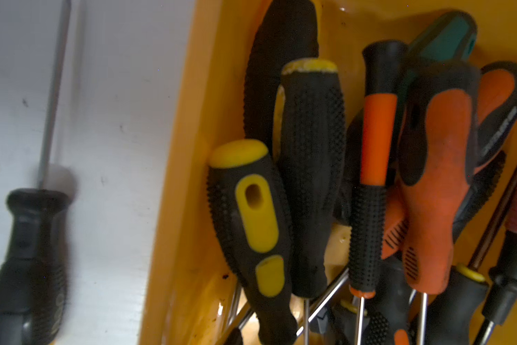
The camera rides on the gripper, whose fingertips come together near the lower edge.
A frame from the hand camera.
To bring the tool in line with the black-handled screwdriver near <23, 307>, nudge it left.
